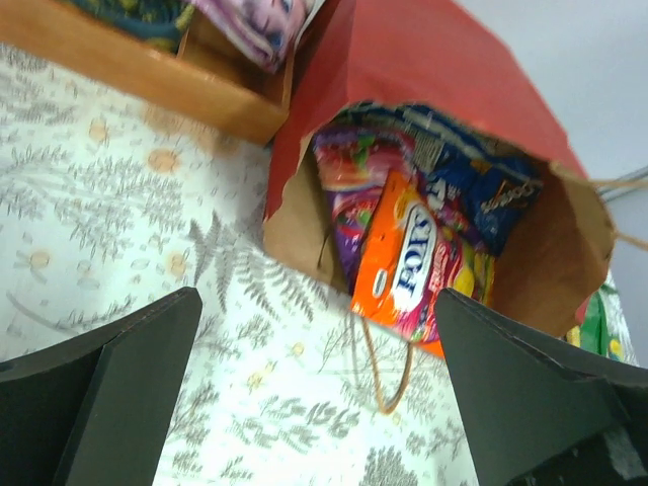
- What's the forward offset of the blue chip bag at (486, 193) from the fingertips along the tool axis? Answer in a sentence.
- To be level with the blue chip bag at (486, 193), the gripper must still advance 23.9 centimeters.
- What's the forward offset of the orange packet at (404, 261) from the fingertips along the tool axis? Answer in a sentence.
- To be level with the orange packet at (404, 261), the gripper must still advance 12.6 centimeters.
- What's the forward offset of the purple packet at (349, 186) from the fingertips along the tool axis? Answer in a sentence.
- To be level with the purple packet at (349, 186), the gripper must still advance 17.9 centimeters.
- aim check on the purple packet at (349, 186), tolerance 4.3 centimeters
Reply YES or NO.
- NO
